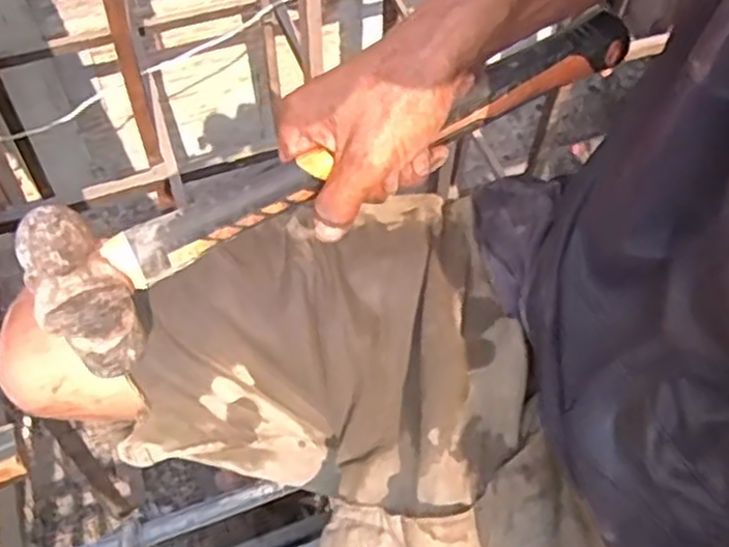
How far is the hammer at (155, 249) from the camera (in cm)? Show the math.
Edges: (19, 262), (628, 52)
Actual size across the view ≈ 35.1 cm
Size in pixels = √((628 − 19)² + (262 − 52)²) = 644 px
Focal length ≈ 750 px
Depth = focal length × actual size / size in pixels = 750 × 35.1 / 644 = 40.9 cm
